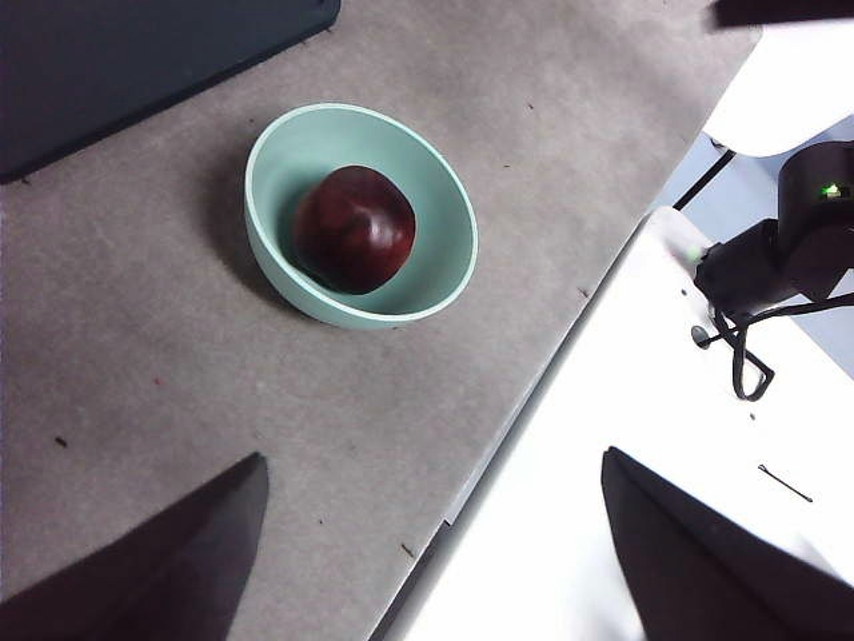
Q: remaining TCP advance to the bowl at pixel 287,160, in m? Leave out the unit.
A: 0.218
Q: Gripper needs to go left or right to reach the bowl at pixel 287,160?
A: left
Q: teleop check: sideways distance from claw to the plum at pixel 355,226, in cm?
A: 4.0 to the left
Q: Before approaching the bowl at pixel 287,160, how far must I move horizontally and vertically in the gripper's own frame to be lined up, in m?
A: 0.078 to the left / 0.039 up
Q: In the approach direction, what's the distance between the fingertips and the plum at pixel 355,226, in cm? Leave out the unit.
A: 17.9
